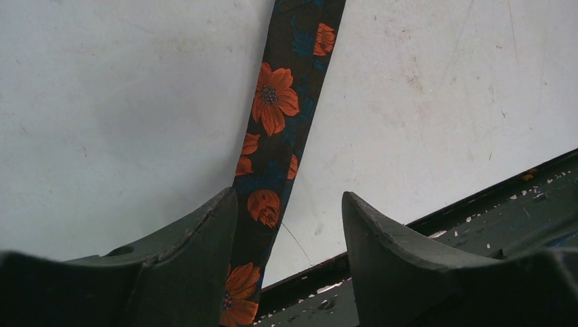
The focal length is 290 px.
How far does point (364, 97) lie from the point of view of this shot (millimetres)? approximately 216 mm
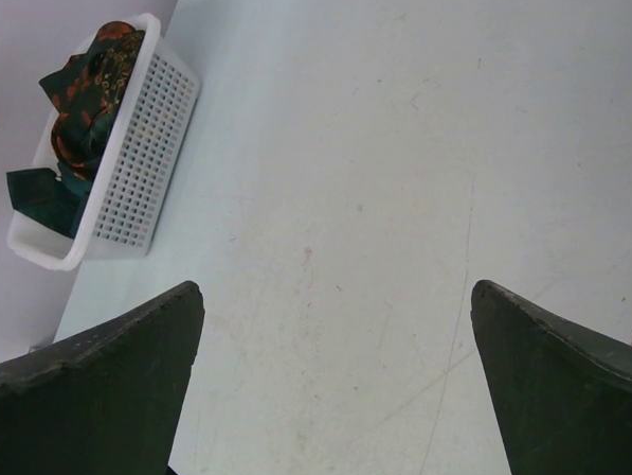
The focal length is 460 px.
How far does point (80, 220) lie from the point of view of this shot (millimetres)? approximately 591 mm
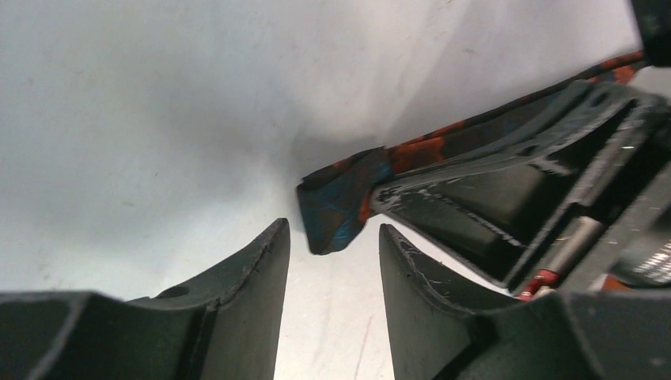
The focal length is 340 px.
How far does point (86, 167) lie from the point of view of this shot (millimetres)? approximately 123 mm
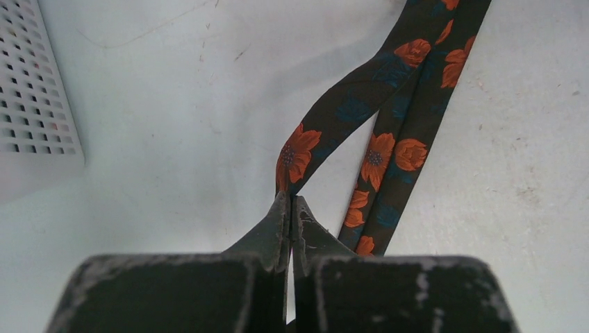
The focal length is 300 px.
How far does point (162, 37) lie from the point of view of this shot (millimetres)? approximately 255 mm
